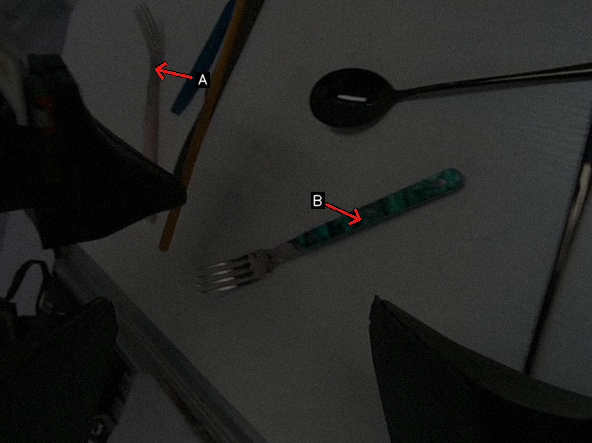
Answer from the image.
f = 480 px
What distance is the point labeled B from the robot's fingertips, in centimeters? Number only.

16.8

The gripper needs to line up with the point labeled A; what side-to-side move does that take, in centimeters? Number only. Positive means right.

-10.4

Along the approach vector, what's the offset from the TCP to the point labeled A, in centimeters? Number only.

36.8

